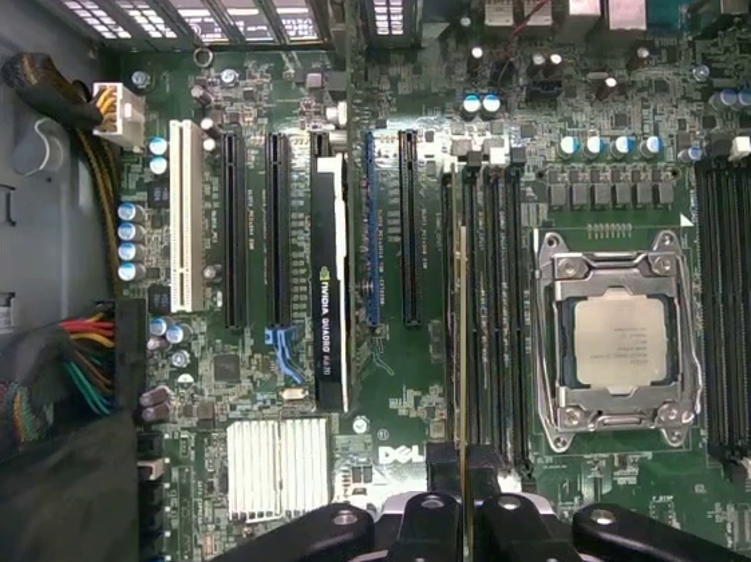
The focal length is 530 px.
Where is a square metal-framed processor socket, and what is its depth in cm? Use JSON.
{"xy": [617, 343], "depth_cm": 24.5}
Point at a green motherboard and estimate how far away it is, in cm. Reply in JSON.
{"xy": [387, 390], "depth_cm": 24.8}
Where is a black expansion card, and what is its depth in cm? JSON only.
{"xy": [328, 284], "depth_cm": 18.0}
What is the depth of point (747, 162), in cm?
25.0
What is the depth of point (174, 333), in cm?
23.7
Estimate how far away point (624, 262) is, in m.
0.25
